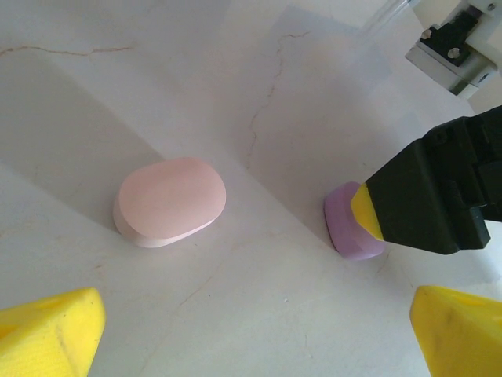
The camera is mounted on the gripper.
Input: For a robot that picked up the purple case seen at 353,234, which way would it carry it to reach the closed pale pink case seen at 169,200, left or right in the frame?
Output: left
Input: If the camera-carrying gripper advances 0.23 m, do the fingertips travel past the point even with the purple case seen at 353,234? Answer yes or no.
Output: yes
